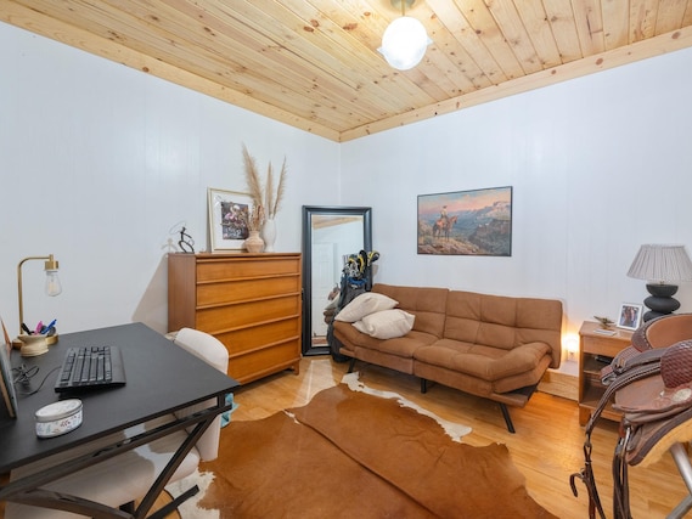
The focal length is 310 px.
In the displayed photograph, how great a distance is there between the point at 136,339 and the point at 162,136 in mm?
1791

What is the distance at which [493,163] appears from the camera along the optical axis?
9.46ft

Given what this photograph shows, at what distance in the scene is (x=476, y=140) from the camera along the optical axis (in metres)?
2.98

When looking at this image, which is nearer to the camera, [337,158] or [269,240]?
[269,240]

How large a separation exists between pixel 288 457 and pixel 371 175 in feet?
9.90

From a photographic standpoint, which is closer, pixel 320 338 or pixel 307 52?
pixel 307 52

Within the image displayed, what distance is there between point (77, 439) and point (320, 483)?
4.11ft

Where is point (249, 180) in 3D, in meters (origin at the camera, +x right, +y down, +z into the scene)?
(-0.96, -0.80, 3.23)

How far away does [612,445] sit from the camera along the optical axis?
1.92 meters

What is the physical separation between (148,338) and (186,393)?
2.65 ft

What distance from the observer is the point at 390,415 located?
2314 millimetres

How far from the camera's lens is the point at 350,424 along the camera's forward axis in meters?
2.21

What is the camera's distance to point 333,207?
3.80 meters

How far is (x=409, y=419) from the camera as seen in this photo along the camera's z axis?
2.25m

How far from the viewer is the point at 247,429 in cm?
219

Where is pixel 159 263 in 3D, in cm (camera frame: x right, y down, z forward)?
(-155, 3, 270)

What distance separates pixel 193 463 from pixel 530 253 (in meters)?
2.77

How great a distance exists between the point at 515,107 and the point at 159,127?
3.06m

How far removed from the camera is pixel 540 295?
2645 mm

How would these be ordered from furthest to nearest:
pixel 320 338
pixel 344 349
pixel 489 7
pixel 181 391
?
pixel 320 338 > pixel 344 349 > pixel 489 7 > pixel 181 391

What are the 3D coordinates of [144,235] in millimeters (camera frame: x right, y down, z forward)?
(-1616, -196, 2603)

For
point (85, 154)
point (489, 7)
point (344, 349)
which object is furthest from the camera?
point (344, 349)

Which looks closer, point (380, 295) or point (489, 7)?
point (489, 7)
